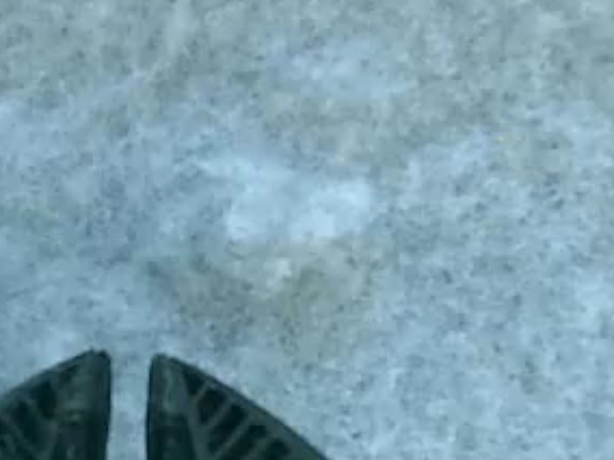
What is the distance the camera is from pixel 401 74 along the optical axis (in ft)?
0.478

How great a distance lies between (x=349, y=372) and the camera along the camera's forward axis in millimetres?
141

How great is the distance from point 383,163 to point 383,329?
0.079ft

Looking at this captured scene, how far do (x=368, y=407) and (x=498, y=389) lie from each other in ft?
0.060

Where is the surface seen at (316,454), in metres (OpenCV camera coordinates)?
(0.001, 0.024, 0.106)

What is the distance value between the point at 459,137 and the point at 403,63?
0.045 ft

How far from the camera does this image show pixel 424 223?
0.471 ft

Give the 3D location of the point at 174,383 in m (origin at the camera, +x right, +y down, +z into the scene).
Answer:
(-0.016, 0.019, 0.117)

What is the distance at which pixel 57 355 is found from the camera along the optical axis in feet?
0.455

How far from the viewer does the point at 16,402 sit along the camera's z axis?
0.362 feet

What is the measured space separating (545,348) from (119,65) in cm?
7.4

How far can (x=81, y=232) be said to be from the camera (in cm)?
14.1

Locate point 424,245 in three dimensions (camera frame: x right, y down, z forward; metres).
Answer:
(0.017, 0.002, 0.143)

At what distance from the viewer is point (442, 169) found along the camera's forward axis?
0.474 ft

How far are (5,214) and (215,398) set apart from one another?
0.047 m

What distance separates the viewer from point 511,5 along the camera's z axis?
0.148 meters

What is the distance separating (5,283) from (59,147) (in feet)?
0.071

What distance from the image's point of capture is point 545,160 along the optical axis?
0.477 ft
